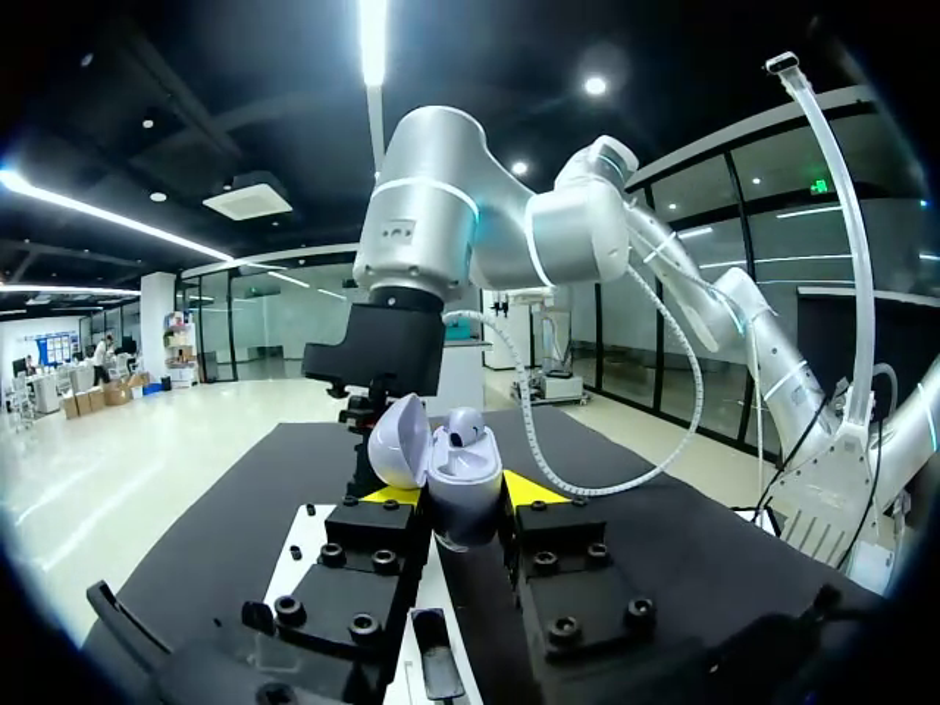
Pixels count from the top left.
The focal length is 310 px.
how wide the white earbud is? Approximately 14 millimeters.
